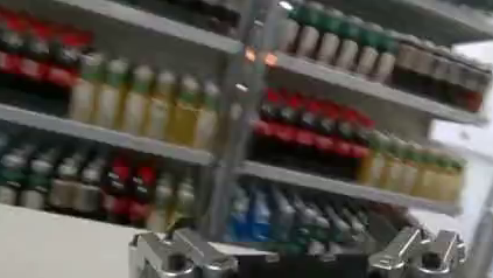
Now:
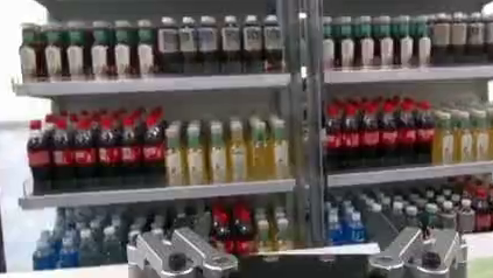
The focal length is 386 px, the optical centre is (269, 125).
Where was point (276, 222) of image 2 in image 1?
[181, 193]
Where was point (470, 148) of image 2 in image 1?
[397, 178]
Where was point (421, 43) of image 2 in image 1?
[384, 58]
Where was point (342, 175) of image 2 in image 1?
[262, 166]
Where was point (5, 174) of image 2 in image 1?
out of view
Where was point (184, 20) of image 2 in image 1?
out of view
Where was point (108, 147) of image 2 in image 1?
[9, 53]
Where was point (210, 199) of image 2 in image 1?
[116, 148]
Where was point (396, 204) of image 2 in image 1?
[308, 212]
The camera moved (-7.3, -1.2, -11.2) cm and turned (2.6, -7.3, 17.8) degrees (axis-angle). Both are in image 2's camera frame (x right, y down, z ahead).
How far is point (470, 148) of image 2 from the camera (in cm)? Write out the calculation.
Match in image 1: (397, 178)
Lens distortion: small
Corrected for the turn = (397, 178) rotated by (-2.6, 7.3, -17.8) degrees = (468, 147)
Shift in x = 468 - 470 = -2 px, too small to triangulate
Depth by eye ≈ 143.6 cm
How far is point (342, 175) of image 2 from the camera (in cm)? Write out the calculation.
Match in image 1: (262, 166)
Lens distortion: small
Corrected for the turn = (262, 166) rotated by (-2.6, 7.3, -17.8) degrees = (326, 176)
Shift in x = 326 - 342 = -16 px
Pixels from centre = 326 - 269 = 57 px
Depth = (focal length * move right - pixels from centre * move ahead) / shift = (386 * (-7.3) - 57 * (-11.2)) / (-16) = (-2817.8 - (-638.4)) / (-16) = -2179.4 / (-16) = 136.2 cm
